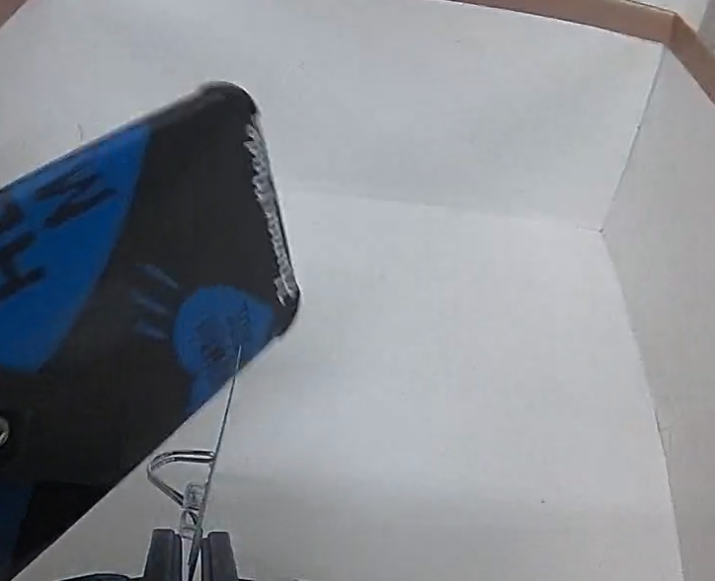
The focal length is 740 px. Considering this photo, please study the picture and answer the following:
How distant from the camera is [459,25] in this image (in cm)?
27.4

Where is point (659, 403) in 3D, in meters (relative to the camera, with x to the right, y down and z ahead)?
(0.116, 0.039, 0.262)

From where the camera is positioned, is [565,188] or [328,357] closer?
[328,357]

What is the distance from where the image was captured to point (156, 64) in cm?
28.4

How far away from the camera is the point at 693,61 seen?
0.25m

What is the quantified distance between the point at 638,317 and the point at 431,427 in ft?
0.35

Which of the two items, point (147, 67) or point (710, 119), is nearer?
point (710, 119)

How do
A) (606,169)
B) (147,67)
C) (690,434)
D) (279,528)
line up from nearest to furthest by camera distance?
(279,528)
(690,434)
(147,67)
(606,169)

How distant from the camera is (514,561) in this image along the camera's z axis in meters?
0.22

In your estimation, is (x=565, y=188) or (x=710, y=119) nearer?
(x=710, y=119)

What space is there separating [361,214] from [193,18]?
111 mm

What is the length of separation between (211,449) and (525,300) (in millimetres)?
144

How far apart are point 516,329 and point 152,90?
0.18 meters

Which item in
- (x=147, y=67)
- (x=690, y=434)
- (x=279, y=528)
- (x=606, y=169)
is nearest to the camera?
(x=279, y=528)

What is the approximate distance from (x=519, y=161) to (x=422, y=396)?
0.12m

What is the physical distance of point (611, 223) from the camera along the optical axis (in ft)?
1.07

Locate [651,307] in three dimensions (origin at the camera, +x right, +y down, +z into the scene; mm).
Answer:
(118, 4, 279)

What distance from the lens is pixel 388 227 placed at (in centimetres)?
32.0

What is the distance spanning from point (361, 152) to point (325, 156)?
0.052 feet

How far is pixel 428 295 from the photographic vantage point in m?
0.29

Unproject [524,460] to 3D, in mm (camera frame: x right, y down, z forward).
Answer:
(59, 56, 243)

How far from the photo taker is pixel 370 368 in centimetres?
26.3

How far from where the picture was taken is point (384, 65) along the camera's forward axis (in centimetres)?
28.7
